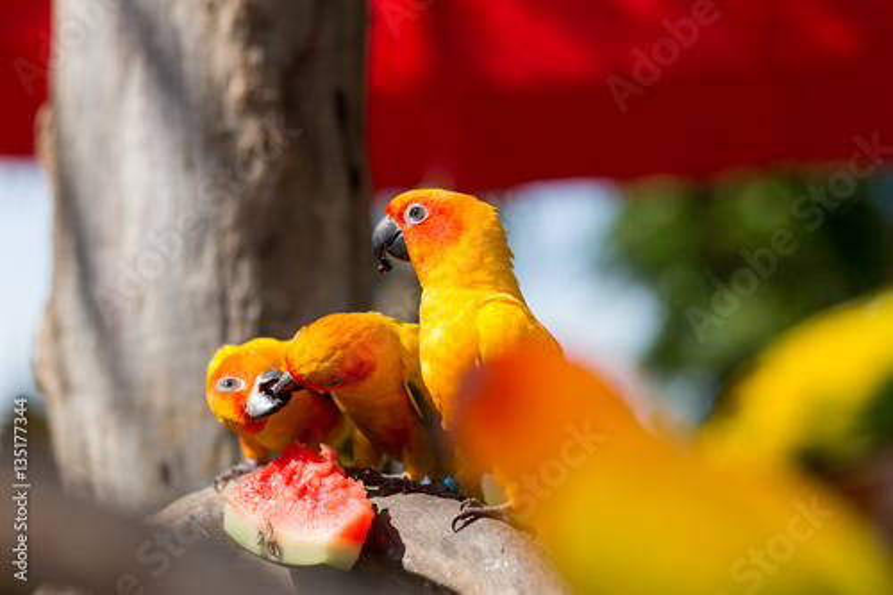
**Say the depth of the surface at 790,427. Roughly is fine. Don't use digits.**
sixty-five centimetres

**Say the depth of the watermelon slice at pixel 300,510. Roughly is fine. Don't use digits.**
sixty-five centimetres

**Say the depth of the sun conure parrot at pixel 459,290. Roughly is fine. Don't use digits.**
sixty-seven centimetres

